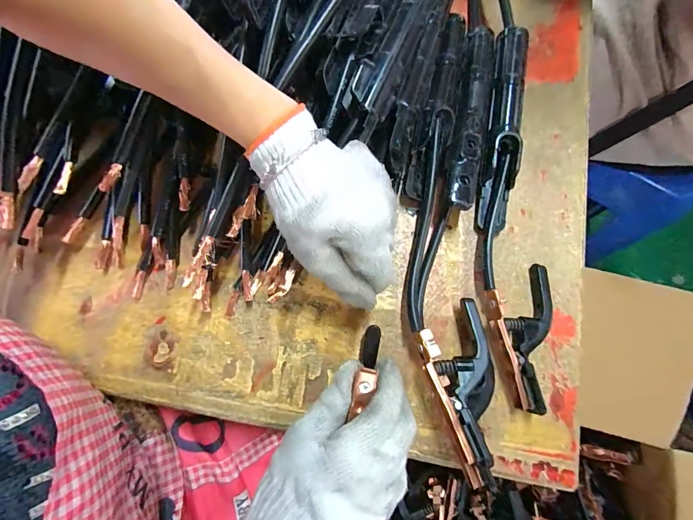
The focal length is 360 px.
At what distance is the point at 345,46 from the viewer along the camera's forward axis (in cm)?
28.6

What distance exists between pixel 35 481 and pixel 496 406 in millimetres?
308

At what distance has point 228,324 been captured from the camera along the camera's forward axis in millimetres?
314

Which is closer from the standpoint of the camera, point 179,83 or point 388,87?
point 179,83

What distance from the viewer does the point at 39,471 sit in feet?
0.637

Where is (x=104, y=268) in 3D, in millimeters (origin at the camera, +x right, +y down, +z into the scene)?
(-222, 8, 327)

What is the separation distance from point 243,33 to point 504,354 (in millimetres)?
322

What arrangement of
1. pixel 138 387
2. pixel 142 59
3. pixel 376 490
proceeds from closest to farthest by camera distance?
pixel 142 59 → pixel 376 490 → pixel 138 387

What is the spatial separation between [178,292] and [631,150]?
23.10 inches

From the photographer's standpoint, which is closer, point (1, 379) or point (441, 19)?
point (1, 379)

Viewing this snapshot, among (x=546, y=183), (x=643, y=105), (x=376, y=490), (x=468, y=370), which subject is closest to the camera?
(x=376, y=490)

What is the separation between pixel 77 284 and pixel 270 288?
0.177 meters

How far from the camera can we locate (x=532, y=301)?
0.314 m

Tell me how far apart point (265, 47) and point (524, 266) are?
27.8cm

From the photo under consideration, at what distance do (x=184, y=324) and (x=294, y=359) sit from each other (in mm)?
103

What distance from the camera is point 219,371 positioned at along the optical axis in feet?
1.001

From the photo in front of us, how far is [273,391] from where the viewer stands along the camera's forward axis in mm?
300

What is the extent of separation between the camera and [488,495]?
0.420 meters

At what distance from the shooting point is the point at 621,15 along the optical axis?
0.499 metres

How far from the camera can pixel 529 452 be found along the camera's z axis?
0.283m

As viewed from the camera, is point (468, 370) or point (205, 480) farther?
point (205, 480)

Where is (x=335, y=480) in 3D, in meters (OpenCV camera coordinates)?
(-0.007, 0.137, 0.220)

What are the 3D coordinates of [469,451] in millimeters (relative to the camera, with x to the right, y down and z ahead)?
(85, 132, 245)
